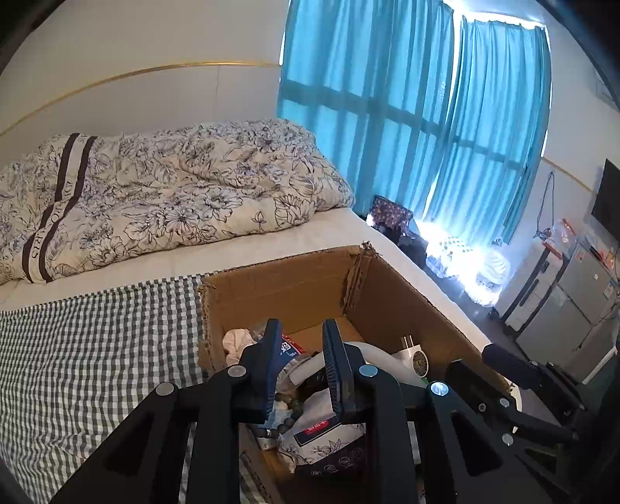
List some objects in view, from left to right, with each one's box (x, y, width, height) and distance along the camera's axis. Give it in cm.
1. cardboard box: [199, 243, 309, 261], 34.0 cm
2. white floral pouch: [278, 389, 87, 87], 17.1 cm
3. white curved plastic object: [289, 342, 137, 46], 24.5 cm
4. dark floral bag: [370, 195, 43, 38], 189.7 cm

